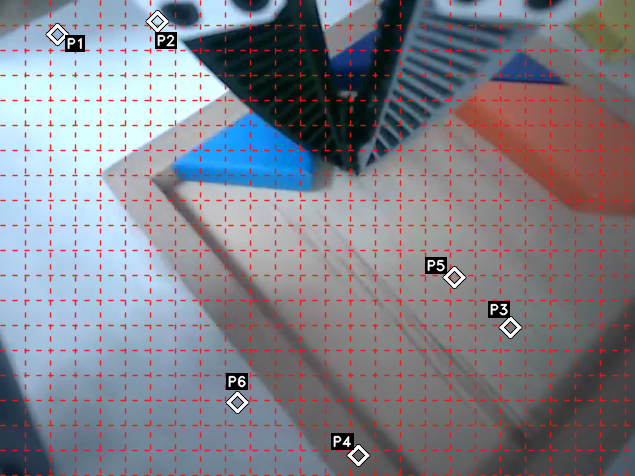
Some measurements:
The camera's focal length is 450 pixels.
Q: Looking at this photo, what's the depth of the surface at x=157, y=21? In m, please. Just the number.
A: 0.075
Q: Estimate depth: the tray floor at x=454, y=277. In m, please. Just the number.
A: 0.117
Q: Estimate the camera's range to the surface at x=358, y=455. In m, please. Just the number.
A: 0.095
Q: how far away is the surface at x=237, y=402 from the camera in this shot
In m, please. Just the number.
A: 0.097
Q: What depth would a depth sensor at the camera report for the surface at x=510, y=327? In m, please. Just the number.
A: 0.112
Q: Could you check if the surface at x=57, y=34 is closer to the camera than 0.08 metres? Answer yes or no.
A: no
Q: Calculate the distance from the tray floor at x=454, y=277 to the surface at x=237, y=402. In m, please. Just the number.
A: 0.062
